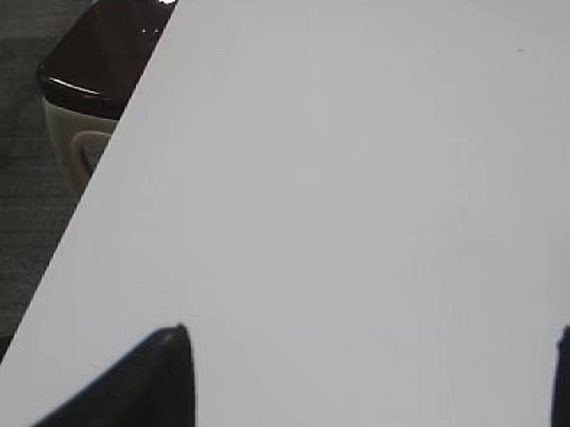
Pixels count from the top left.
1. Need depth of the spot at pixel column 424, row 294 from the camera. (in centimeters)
I'd estimate 39.8 cm.
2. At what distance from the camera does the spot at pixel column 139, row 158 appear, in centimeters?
It's about 52.0 cm away.
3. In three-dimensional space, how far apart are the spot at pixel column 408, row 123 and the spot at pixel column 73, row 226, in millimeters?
roughly 236 mm
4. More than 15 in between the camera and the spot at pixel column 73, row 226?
yep
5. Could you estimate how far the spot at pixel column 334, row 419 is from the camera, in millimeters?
About 361 mm from the camera.
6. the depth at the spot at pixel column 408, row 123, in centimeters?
I'd estimate 49.4 cm.
